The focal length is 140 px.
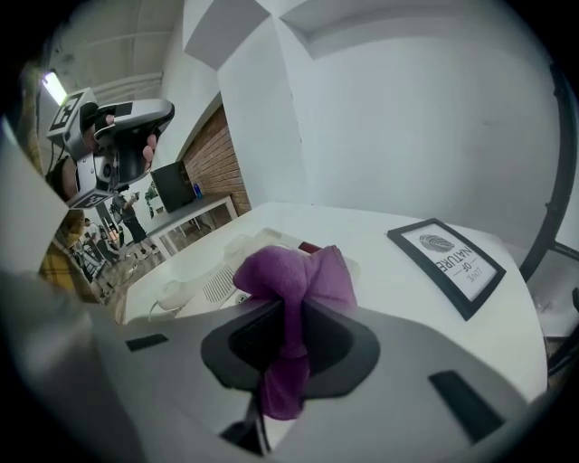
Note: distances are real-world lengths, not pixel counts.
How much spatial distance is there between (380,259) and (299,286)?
17.5 cm

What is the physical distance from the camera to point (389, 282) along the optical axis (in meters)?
0.165

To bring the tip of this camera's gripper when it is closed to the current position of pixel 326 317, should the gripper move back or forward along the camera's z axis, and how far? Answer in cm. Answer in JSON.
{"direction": "back", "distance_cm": 3.3}

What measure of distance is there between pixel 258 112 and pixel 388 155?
1.484ft

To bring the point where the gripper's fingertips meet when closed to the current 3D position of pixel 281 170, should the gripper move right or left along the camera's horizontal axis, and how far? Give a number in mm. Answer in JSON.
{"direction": "left", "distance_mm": 35}

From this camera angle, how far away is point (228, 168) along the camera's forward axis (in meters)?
1.063

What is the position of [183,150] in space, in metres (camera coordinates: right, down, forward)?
(-1.421, -1.024, 1.336)

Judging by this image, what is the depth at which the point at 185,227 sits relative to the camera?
2.722 meters

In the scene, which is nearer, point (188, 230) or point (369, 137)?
point (369, 137)

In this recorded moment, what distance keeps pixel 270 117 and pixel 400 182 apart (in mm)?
441

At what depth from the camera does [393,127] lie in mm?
219

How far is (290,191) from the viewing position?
0.499 m

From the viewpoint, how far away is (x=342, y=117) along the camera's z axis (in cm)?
27.3

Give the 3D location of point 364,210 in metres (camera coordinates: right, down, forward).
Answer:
(0.203, -0.056, 0.366)

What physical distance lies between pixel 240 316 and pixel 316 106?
1.483 feet

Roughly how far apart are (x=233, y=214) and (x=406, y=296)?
4.844 feet

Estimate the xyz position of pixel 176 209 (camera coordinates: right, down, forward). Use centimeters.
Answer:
(-128.3, -22.6, 123.3)

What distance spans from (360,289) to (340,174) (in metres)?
0.311

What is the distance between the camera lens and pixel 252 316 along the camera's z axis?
71mm

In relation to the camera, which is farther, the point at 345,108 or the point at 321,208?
the point at 321,208

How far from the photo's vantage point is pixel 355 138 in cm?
28.6

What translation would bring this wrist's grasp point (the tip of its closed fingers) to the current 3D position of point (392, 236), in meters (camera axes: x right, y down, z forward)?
(0.199, -0.040, 0.126)

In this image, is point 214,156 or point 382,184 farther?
point 214,156

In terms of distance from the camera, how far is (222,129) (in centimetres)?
84.7

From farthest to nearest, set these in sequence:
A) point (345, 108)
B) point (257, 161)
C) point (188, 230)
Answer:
point (188, 230), point (257, 161), point (345, 108)

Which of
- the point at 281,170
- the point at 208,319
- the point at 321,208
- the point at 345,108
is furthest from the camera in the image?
the point at 281,170

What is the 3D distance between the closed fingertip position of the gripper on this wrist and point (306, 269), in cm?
2.7
